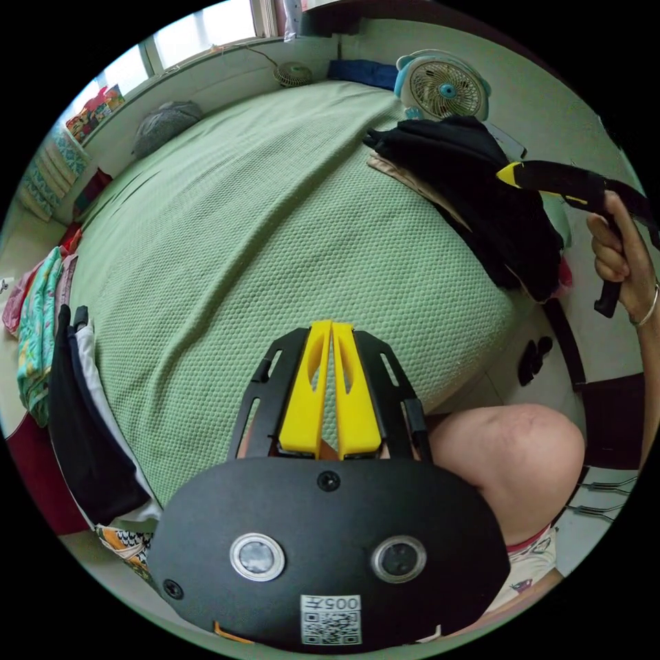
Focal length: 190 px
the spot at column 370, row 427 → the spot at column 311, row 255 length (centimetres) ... 22
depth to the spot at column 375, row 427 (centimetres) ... 7
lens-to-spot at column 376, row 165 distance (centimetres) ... 25
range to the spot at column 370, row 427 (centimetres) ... 7
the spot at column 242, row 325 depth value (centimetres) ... 22
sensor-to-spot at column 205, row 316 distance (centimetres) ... 21
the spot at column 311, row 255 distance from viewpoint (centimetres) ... 23
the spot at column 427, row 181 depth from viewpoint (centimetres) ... 22
